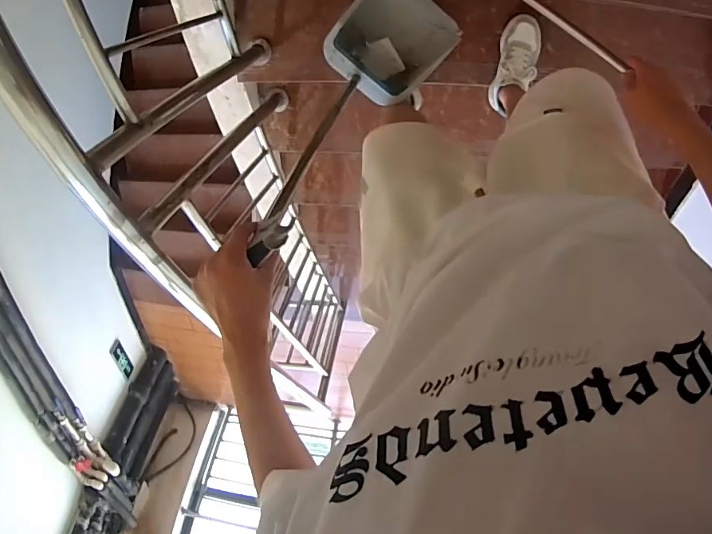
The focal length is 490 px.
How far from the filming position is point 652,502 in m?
0.175

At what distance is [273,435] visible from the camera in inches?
20.57

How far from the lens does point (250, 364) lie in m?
0.536

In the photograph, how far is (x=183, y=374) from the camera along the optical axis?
4638mm

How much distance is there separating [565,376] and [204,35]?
1514mm

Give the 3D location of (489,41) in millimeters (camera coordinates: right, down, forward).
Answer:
(375, -660, 1285)

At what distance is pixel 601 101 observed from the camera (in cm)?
64.4

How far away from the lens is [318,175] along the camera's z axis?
2.296m

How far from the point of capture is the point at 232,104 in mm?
1620

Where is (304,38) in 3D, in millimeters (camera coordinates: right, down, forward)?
(-196, -737, 1486)

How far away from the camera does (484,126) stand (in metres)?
1.643

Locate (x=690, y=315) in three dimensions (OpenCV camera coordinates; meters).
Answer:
(0.203, 0.038, 0.251)

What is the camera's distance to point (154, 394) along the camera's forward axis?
14.938ft
